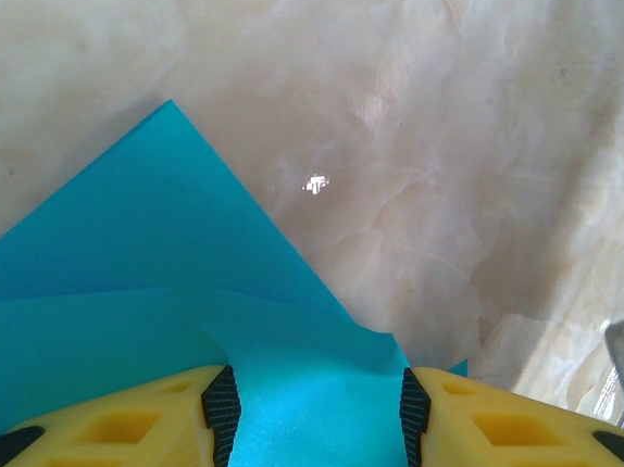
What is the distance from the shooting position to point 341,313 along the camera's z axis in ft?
0.353

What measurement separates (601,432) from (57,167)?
0.307 ft

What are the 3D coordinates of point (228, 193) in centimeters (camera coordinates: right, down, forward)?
(-1.6, -0.8, 8.5)

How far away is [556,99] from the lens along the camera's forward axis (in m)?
0.151

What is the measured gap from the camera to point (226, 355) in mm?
90

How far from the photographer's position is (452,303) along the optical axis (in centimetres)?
13.7

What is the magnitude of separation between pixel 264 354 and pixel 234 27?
2.68 inches

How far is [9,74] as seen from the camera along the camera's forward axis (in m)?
0.063

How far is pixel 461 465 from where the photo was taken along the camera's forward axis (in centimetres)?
6.1

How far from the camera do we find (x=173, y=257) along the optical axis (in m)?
0.081

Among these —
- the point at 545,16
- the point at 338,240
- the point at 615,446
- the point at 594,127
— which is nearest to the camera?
the point at 615,446

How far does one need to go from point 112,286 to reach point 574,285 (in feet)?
0.616

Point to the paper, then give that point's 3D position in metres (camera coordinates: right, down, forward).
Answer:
(135, 270), at (-0.032, 0.007, 0.077)

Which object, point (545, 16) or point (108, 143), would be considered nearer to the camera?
point (108, 143)

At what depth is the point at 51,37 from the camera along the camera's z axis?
0.214 feet

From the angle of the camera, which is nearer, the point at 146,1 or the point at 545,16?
the point at 146,1

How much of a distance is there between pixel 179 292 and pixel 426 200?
0.073m

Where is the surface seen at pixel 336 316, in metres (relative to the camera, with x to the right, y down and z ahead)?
(0.006, 0.021, 0.106)
